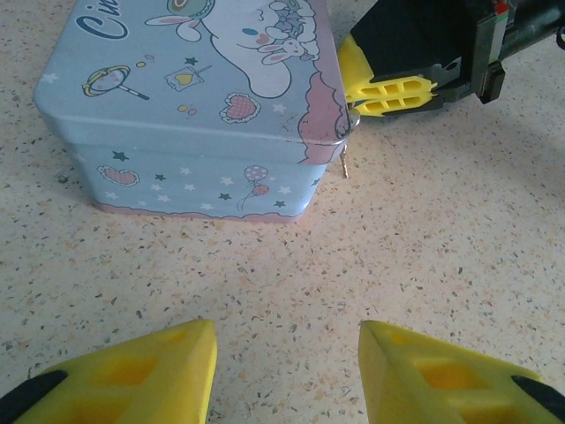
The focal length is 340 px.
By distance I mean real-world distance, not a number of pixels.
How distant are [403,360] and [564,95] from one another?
0.420 metres

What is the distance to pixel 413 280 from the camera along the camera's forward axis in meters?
0.207

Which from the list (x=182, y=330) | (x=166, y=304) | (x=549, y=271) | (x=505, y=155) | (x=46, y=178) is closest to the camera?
(x=182, y=330)

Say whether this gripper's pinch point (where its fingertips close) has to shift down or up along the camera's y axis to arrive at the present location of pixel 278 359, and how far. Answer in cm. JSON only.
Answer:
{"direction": "down", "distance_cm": 3.9}

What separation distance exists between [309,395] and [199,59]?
16.6 centimetres

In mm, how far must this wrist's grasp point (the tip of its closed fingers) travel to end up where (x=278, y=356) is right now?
85

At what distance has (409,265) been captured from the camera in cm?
21.1

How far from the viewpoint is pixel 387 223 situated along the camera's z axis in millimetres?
224

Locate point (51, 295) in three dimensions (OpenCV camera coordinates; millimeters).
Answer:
(-111, 40, 163)

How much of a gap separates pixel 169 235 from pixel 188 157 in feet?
0.191

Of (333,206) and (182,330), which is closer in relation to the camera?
(182,330)

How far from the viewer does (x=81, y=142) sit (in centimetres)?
13.8

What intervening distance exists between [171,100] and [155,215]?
7.6 centimetres

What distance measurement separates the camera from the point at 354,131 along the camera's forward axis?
0.863ft

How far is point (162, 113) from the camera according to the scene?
13.8 cm

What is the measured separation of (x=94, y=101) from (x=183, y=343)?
10.7cm

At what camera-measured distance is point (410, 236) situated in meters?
0.223

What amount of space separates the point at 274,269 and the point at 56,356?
109 mm

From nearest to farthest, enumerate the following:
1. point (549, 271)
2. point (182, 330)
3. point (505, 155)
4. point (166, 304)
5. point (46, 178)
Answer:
point (182, 330) < point (166, 304) < point (46, 178) < point (549, 271) < point (505, 155)

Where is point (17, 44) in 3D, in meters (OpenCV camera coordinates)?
(-0.188, -0.118, 0.241)

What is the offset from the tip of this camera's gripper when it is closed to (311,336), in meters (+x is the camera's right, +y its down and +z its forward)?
(0.014, 0.030, 0.085)

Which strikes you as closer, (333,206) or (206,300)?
(206,300)

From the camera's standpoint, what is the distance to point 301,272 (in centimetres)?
19.5

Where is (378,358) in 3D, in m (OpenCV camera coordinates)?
(0.021, 0.033, 0.076)

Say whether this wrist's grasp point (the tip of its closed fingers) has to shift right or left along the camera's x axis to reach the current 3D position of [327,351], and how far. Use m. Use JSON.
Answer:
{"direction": "right", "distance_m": 0.022}

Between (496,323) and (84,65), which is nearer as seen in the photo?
(84,65)

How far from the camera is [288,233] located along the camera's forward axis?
20.6 cm
